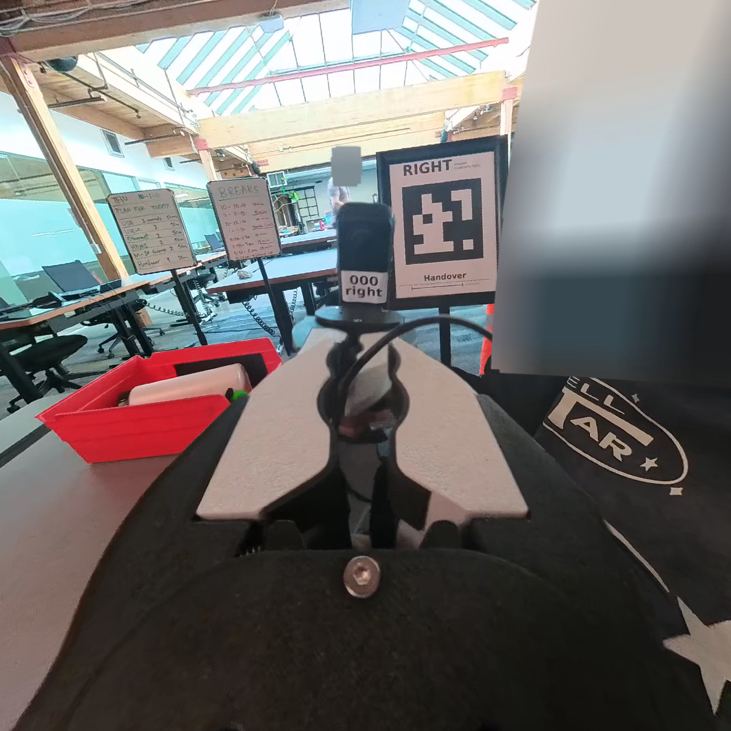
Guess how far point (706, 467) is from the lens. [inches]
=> Point (706, 467) sits 7.6 in from the camera.
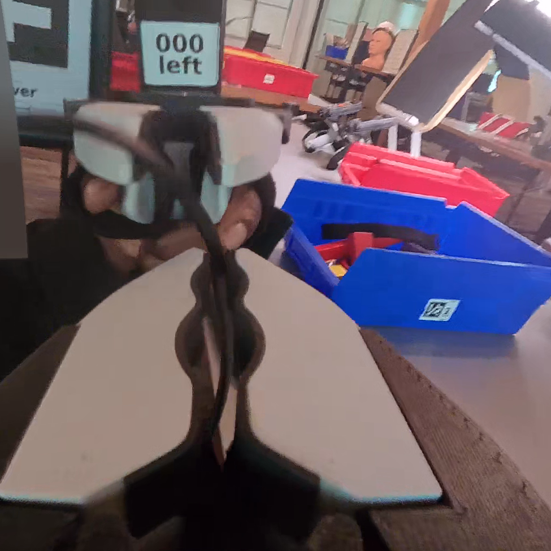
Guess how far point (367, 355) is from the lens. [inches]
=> Point (367, 355) sits 3.6 in from the camera.
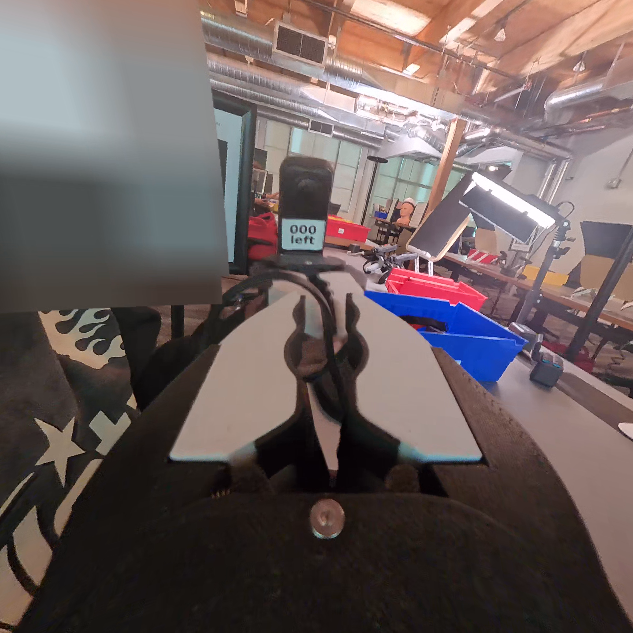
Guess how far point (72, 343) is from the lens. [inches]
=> Point (72, 343) sits 11.7 in from the camera.
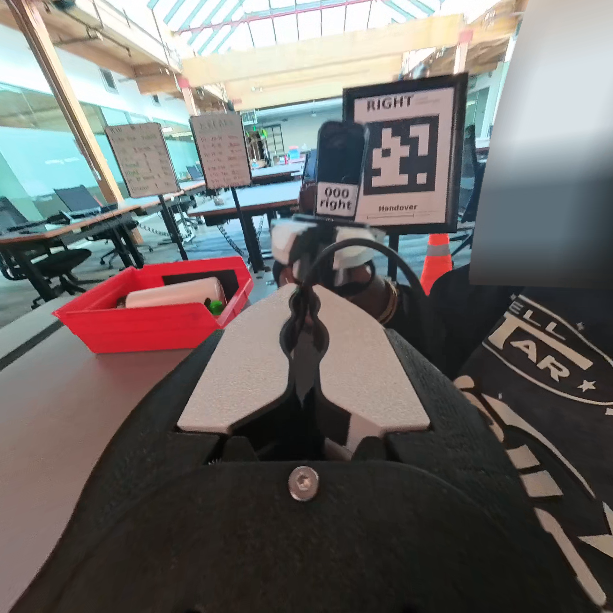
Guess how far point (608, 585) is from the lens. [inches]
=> Point (608, 585) sits 6.3 in from the camera.
